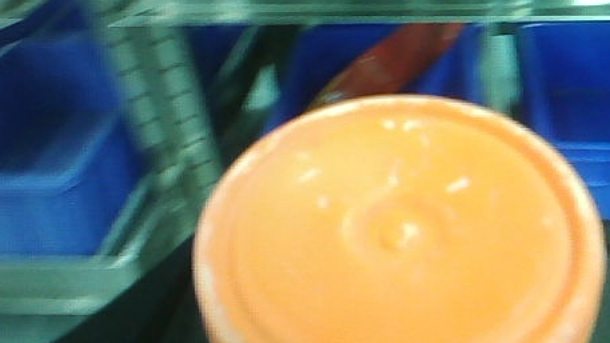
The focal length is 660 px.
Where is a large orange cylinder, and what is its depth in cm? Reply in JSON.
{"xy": [399, 244], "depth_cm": 8.4}
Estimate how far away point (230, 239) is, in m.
0.086
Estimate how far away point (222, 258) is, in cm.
8.4
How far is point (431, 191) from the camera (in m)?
0.090
